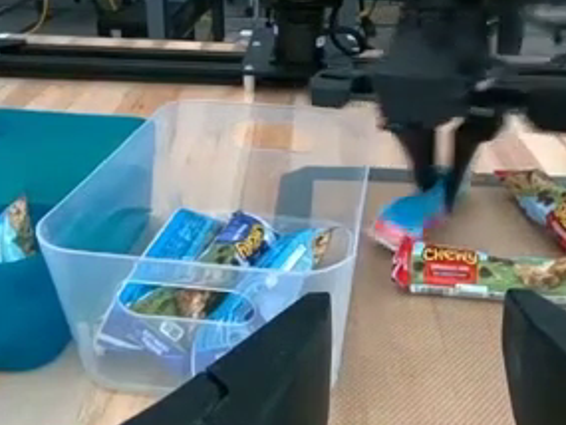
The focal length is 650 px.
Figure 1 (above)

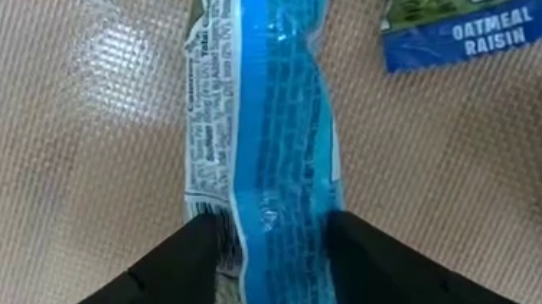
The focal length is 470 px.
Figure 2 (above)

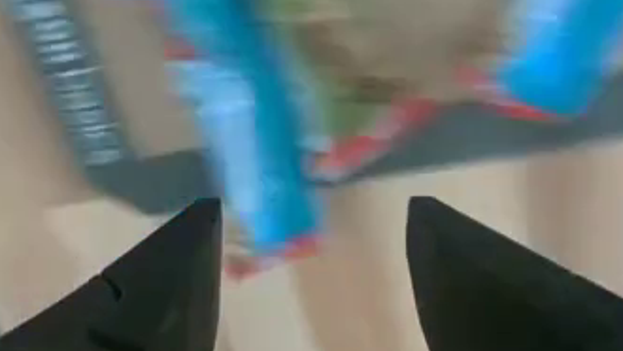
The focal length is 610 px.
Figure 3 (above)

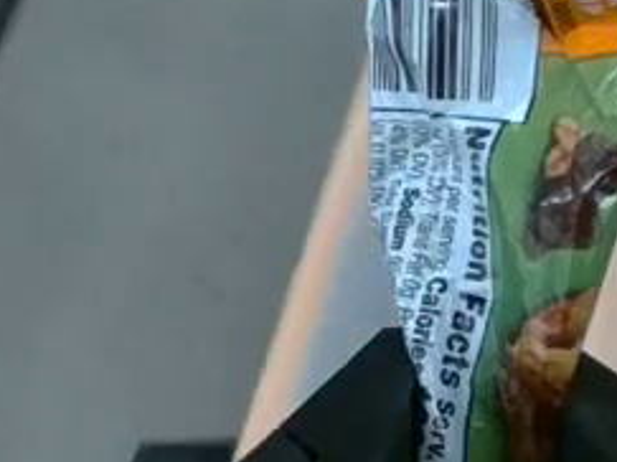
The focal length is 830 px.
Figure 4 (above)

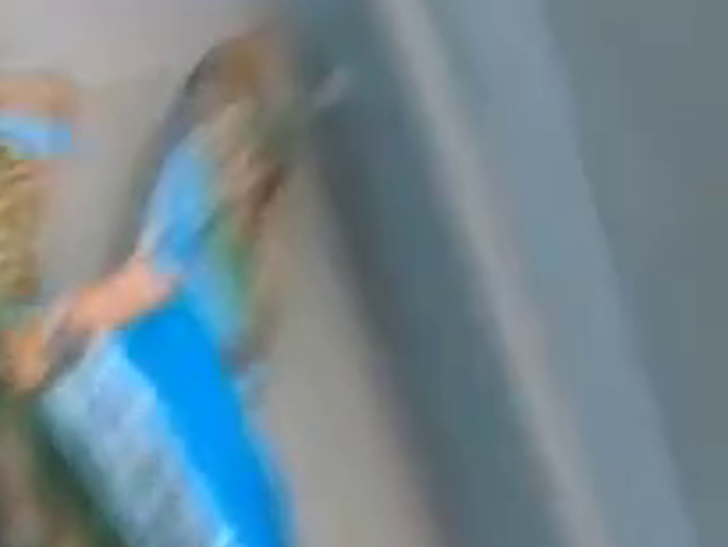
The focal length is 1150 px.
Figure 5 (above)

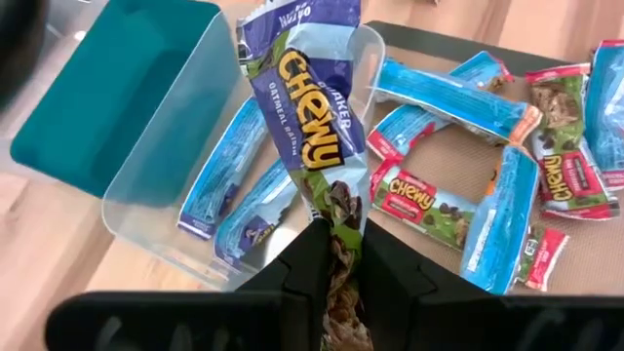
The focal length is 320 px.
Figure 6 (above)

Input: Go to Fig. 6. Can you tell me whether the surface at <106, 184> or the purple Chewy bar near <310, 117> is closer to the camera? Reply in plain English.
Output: The closer one is the purple Chewy bar near <310, 117>.
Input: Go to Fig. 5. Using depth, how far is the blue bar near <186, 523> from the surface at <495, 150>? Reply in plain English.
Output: Roughly 10.8 cm.
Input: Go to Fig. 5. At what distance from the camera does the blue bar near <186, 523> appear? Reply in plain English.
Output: Depth: 21.8 cm.
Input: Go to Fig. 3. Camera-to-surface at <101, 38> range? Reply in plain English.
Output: Close to 20.2 cm.
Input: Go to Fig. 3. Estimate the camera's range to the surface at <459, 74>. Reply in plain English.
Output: 21.1 cm.
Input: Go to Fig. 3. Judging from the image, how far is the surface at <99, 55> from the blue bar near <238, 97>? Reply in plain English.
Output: Roughly 5.6 cm.
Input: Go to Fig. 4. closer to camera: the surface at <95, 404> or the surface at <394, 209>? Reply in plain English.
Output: The surface at <394, 209> sits closer.
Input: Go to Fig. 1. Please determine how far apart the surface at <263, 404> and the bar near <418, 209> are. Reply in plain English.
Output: roughly 38.3 cm
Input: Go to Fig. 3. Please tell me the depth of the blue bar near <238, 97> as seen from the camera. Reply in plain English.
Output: The depth is 19.0 cm.
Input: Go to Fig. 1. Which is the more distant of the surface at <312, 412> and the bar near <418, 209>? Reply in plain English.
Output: Farther: the bar near <418, 209>
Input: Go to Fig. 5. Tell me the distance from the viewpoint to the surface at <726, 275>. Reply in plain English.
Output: The camera is 164.6 cm from the surface at <726, 275>.
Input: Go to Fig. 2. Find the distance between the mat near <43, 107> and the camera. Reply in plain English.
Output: About 11.7 cm from the camera.
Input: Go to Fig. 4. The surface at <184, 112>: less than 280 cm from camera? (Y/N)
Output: Y
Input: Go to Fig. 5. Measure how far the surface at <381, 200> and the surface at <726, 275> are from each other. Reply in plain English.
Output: Close to 142.4 cm.
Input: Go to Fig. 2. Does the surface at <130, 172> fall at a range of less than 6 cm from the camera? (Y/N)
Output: N
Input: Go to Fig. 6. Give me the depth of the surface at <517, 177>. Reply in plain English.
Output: Its depth is about 22.1 cm.
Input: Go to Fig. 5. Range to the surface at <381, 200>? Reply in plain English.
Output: About 30.2 cm from the camera.
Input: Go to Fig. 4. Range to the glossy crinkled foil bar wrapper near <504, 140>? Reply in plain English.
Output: Maybe 8.3 cm.
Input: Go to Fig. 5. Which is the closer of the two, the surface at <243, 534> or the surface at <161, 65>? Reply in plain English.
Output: That's the surface at <243, 534>.
